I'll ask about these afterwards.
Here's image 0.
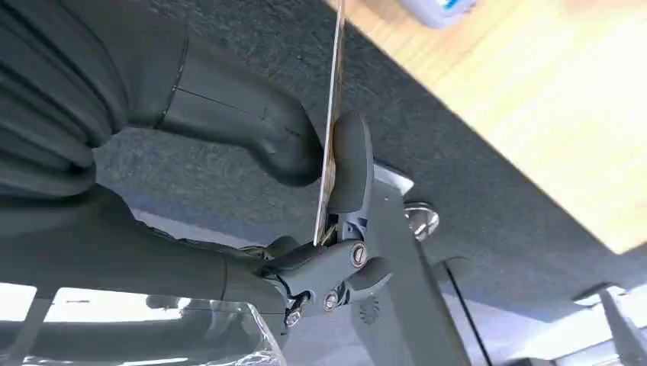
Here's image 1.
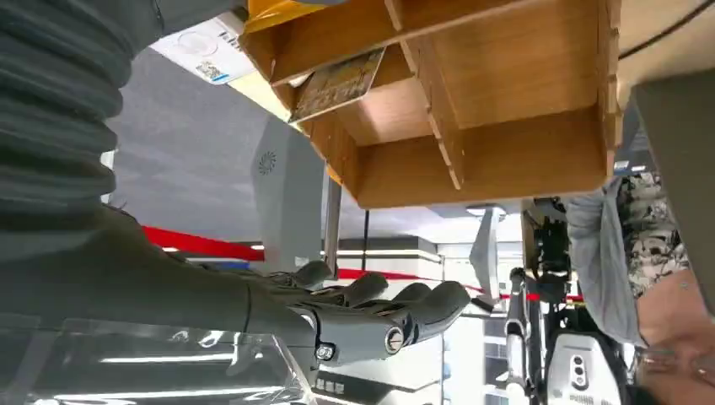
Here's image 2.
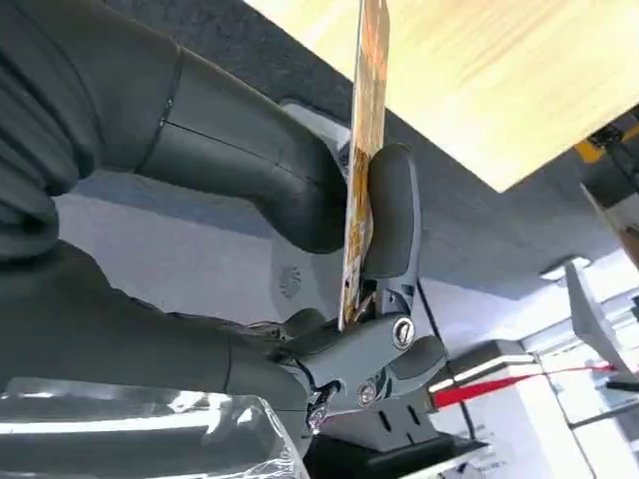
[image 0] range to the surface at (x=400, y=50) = 0.6 feet
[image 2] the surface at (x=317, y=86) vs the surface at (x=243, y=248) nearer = the surface at (x=317, y=86)
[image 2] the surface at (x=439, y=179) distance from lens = 6.4 feet
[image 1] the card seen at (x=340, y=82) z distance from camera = 0.7 feet
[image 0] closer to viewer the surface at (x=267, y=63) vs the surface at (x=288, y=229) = the surface at (x=267, y=63)
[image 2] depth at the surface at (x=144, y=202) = 5.3 feet
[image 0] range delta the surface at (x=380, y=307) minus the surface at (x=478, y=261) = -3.8 feet
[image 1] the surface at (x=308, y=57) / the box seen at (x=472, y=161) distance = 0.5 feet
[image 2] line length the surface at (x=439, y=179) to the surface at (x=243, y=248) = 3.1 feet
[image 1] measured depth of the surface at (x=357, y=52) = 0.7 feet
